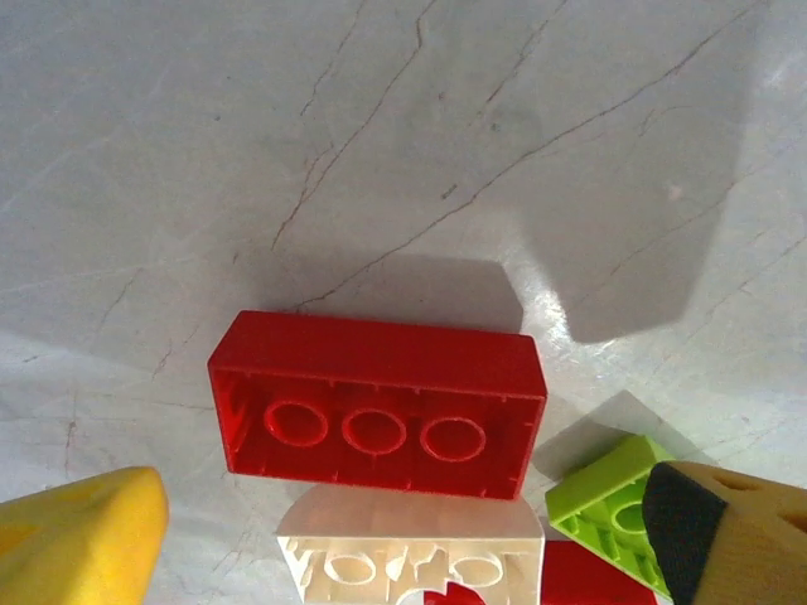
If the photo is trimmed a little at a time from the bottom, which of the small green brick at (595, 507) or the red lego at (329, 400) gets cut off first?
the small green brick
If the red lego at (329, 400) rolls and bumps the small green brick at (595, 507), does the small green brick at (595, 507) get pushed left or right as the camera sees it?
right
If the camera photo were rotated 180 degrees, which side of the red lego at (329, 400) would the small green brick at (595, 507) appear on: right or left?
left
